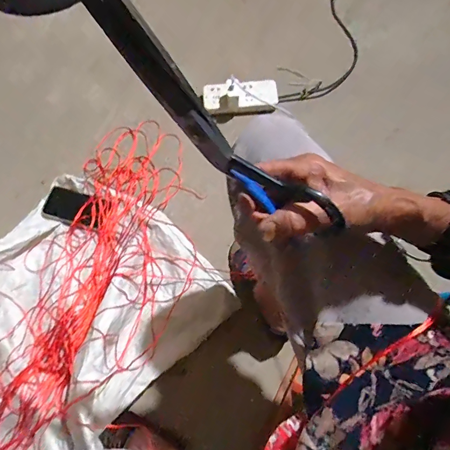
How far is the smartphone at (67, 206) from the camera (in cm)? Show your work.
Edge pixels: (45, 201), (91, 216)
Actual span parallel to the image plane ≈ 11.4 cm
Span in pixels = sqrt((91 - 45)^2 + (216 - 201)^2) = 48 px
Focal length ≈ 370 px
Distance = focal length * actual span / span in pixels = 370 * 11.4 / 48 = 87.9 cm
